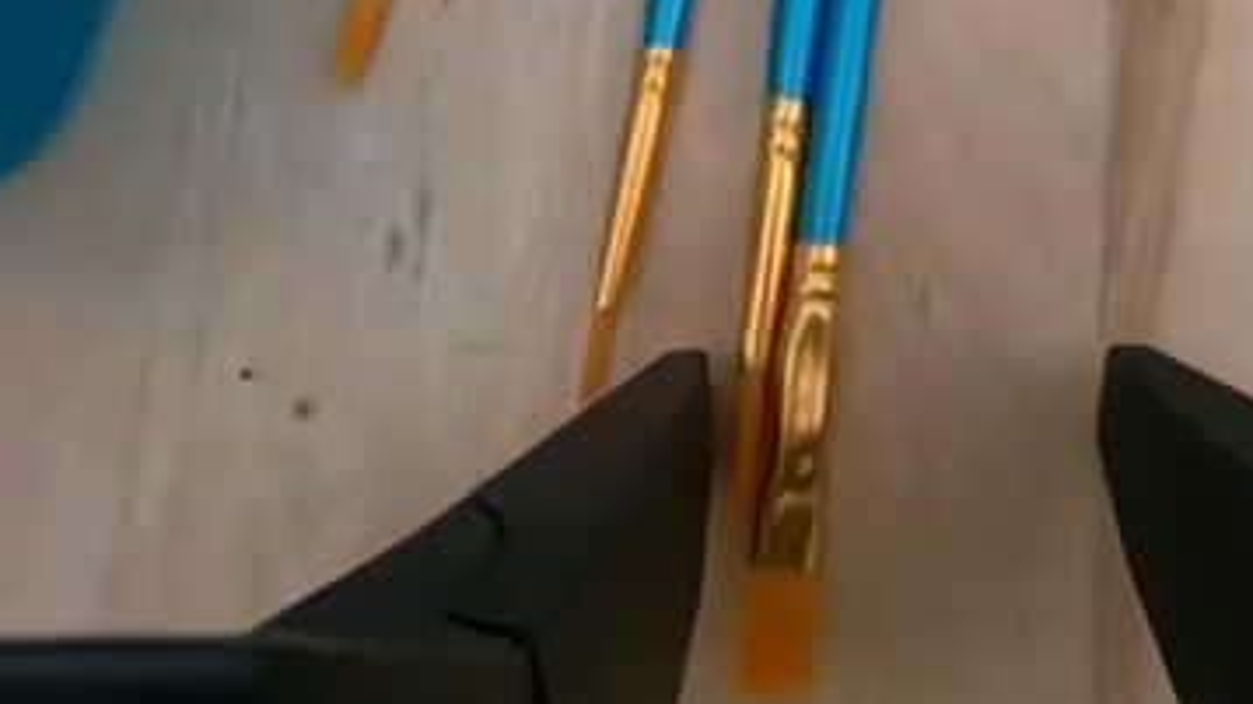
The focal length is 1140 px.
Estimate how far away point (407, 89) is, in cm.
11.5
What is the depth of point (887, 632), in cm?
10.8
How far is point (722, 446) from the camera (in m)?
0.110
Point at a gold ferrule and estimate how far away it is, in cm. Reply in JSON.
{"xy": [789, 548], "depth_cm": 10.8}
